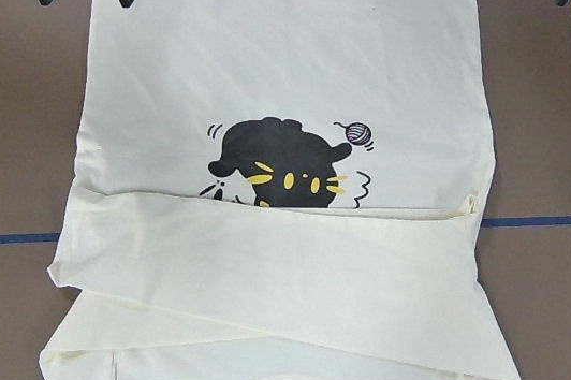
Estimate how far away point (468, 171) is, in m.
0.871
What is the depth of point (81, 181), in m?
0.839
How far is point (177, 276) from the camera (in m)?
0.801
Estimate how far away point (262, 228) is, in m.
0.827
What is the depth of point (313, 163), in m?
0.867
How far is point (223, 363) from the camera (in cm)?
77.0
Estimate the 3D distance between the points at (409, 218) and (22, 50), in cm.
51.8
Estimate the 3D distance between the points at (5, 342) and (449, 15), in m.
0.646
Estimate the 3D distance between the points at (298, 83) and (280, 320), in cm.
28.9
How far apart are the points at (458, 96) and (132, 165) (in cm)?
39.9
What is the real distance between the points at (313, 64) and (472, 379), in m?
0.409
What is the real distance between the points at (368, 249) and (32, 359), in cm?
36.8
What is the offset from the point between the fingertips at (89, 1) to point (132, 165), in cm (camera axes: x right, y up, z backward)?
1.1, -16.7, -11.6
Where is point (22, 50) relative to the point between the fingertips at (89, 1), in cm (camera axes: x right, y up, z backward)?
-14.4, -2.8, -18.7
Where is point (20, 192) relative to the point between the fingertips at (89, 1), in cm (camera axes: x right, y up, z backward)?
-11.4, -19.8, -11.1
